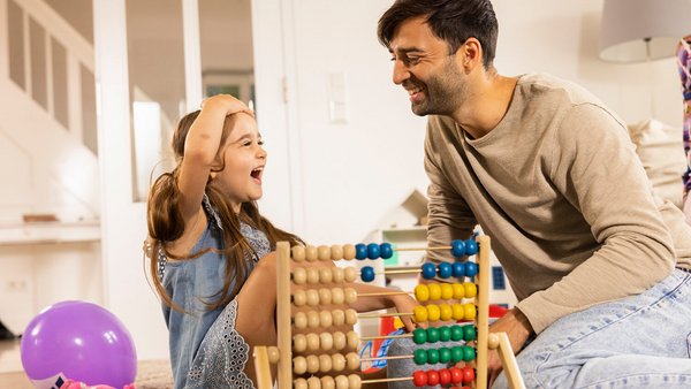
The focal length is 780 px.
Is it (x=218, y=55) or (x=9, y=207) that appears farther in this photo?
(x=9, y=207)

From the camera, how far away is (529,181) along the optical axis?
155 centimetres

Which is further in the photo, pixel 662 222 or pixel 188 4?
pixel 188 4

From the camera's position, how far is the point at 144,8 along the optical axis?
3.81m

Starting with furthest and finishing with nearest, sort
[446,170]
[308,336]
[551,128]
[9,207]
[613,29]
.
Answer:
[9,207], [613,29], [446,170], [551,128], [308,336]

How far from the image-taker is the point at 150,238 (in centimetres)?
180

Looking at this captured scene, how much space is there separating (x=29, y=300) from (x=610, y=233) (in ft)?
15.0

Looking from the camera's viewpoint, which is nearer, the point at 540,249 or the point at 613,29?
the point at 540,249

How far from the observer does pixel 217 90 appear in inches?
151

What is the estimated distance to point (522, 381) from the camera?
4.01 ft

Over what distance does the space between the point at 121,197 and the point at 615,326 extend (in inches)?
113

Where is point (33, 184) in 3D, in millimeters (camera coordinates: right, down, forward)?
(-2013, -63, 5027)

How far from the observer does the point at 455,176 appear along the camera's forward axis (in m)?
1.74

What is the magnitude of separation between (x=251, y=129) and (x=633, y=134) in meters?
1.75

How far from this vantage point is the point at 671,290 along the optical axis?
4.66ft

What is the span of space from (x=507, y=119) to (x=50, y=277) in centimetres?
432

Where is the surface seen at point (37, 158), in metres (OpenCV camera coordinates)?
(-2.00, -0.24, 5.04)

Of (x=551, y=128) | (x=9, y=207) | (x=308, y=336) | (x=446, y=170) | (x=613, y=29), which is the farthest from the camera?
(x=9, y=207)

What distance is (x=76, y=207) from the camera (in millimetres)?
5000

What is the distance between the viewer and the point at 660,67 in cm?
416

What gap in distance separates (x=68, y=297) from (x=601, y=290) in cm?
444

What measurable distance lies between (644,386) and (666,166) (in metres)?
1.95

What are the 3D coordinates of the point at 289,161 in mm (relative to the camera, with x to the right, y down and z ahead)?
(-278, -164, 3877)
